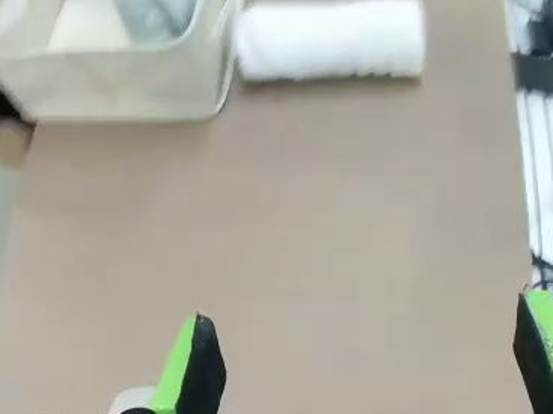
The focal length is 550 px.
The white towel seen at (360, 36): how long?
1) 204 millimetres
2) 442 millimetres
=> 1
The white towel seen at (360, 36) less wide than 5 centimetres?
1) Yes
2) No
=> 2
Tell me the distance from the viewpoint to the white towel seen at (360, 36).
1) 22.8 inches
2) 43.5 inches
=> 1
